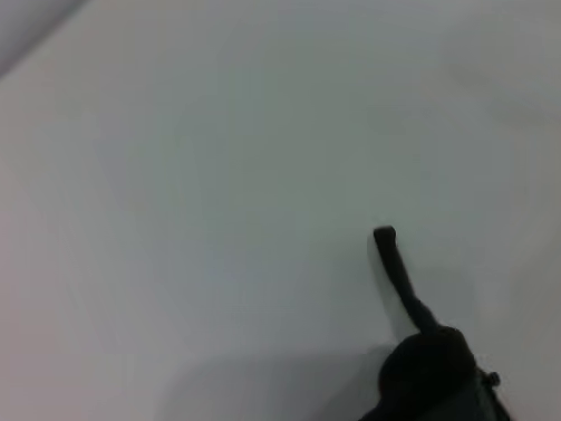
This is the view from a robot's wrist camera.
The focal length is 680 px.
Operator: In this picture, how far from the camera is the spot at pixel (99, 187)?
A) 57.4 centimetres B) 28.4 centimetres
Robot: B
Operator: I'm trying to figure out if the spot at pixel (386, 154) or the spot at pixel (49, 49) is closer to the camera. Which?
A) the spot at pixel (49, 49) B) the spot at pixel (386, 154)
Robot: B
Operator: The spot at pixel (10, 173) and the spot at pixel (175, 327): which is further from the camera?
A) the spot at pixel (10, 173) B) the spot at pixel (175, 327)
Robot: A
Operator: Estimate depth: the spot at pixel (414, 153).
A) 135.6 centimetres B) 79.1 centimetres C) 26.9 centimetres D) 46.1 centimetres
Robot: C
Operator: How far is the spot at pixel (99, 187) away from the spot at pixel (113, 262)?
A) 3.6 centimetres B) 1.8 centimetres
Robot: A
